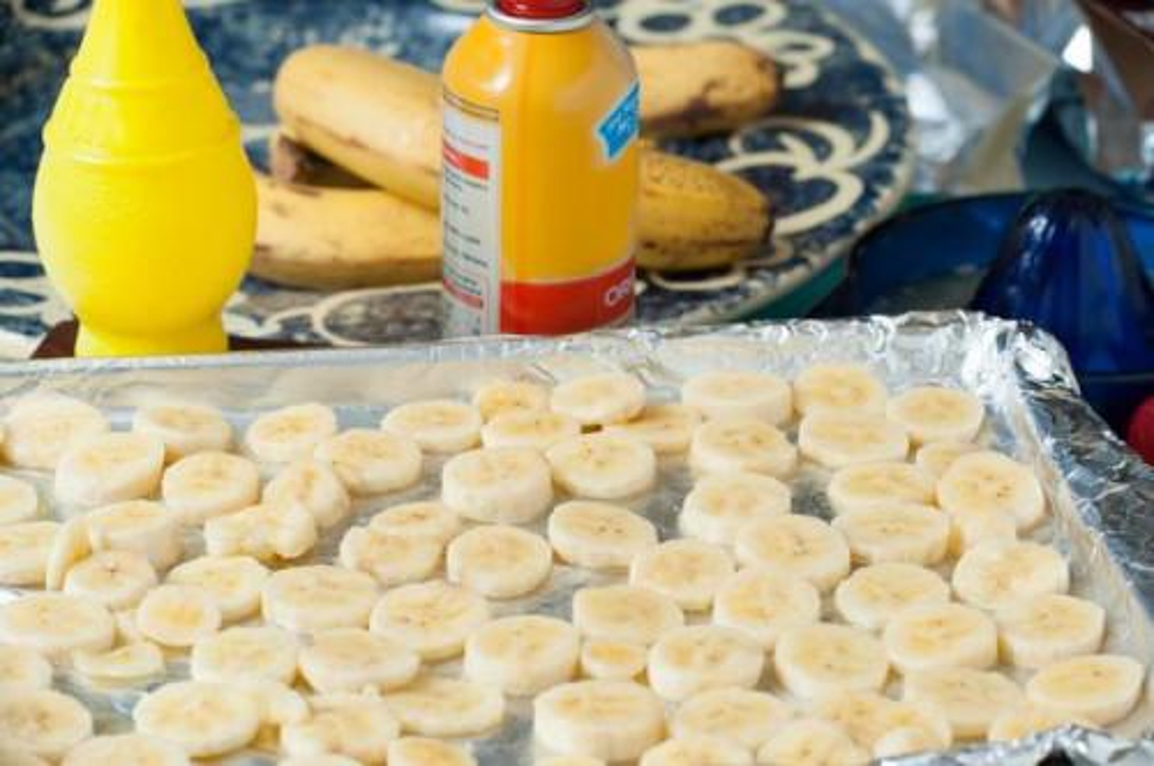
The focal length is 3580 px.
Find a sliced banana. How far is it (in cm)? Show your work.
Location: (795, 550)
Edges: (737, 536), (848, 561)
Size in the image = sqrt((848 - 737)**2 + (561 - 536)**2) = 114 px
Actual size ~ 3.0 cm
Depth = focal length * actual size / size in the image = 3580 * 3.0 / 114 = 94.2 cm
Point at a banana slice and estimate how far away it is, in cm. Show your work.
Location: (356, 661)
Edges: (301, 661), (418, 663)
Size in the image = sqrt((418 - 301)**2 + (663 - 661)**2) = 117 px
Actual size ~ 2.9 cm
Depth = focal length * actual size / size in the image = 3580 * 2.9 / 117 = 88.7 cm
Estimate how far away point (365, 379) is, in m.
1.01
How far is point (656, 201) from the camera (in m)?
1.17
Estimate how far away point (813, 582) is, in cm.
92.9
